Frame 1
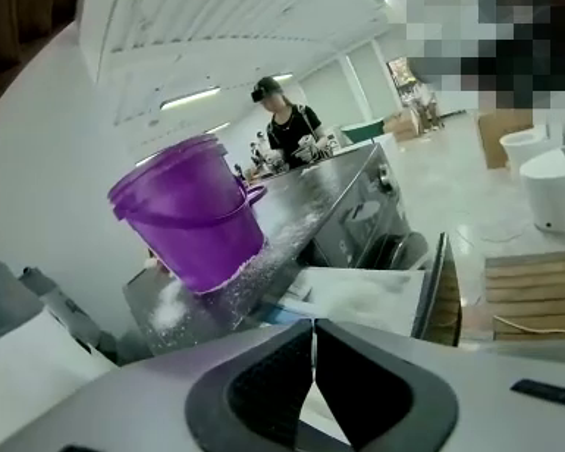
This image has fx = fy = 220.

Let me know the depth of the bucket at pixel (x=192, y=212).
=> Roughly 0.237 m.
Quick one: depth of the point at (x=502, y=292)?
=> It's about 0.772 m away.
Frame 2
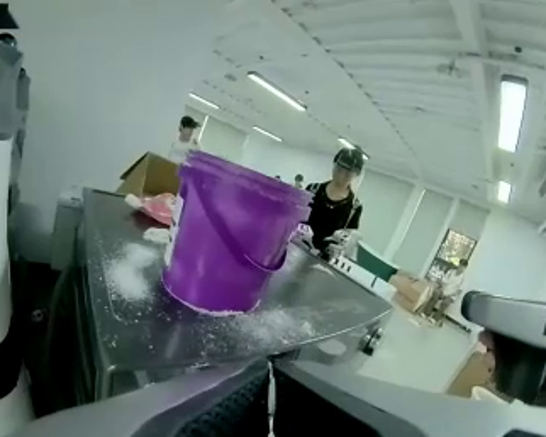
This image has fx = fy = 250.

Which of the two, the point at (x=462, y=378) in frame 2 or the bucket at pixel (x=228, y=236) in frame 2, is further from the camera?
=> The point at (x=462, y=378) in frame 2 is farther.
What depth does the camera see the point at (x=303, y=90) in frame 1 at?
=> It's 5.314 m away.
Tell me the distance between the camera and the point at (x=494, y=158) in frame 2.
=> Somewhere near 2.759 m.
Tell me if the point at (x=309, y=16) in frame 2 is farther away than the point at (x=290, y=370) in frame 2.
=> yes
